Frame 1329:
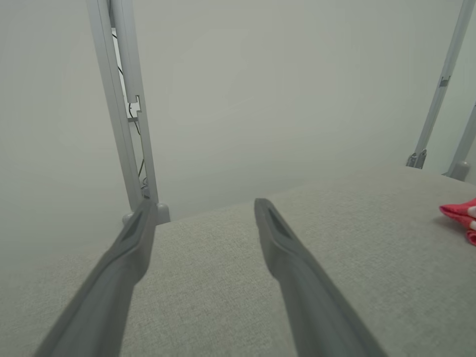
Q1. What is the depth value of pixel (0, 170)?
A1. Around 39.5 cm.

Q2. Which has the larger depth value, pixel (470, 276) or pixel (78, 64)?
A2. Pixel (78, 64).

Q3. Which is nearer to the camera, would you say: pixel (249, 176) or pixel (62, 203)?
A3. Pixel (62, 203).

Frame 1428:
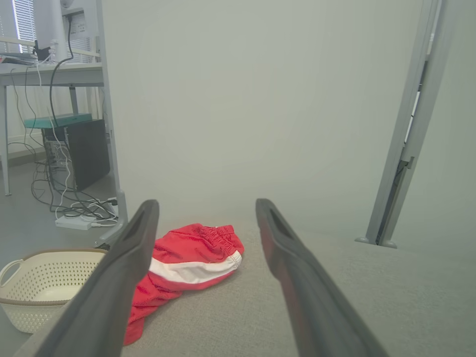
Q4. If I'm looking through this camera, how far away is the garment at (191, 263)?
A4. Around 33.2 cm.

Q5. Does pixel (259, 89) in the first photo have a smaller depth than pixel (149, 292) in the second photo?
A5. No.

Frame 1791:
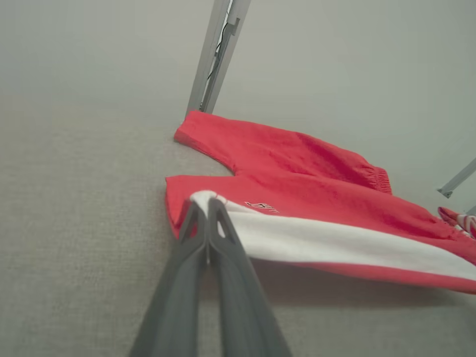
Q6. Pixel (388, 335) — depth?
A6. Around 19.3 cm.

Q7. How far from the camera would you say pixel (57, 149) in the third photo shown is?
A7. Around 22.1 cm.

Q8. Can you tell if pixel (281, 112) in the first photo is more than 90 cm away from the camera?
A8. No.

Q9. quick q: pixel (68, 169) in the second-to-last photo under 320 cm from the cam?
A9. Yes.

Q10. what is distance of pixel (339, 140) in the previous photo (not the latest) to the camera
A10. Around 73.0 cm.

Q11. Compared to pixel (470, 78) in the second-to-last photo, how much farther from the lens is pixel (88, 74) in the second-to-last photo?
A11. Around 33.6 cm.

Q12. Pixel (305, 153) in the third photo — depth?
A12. Around 36.6 cm.

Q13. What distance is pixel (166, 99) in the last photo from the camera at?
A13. Around 60.1 cm.

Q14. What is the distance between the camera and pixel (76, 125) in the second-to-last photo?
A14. Around 153.4 cm.

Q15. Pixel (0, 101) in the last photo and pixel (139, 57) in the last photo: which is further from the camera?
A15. Pixel (139, 57) in the last photo.

